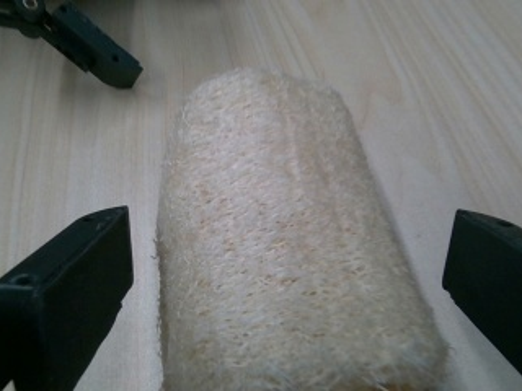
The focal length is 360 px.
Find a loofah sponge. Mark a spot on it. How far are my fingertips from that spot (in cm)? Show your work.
Where the fingertips would meet: at (280, 216), depth ≈ 11.2 cm
Loofah sponge: at (291, 245), depth ≈ 7.0 cm
Ahead = object depth − fingertip depth = 7.0 − 11.2 = -4.2 cm
Right of the fingertips ≈ -0.1 cm
Down from the fingertips ≈ 0.3 cm
Straight-line distance = √(ahead² + right² + down²) = √((-4.2)² + (-0.1)² + 0.3²) = 4.2 cm
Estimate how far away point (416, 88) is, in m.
0.161
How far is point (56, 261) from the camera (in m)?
0.063
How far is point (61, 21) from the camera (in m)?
0.146
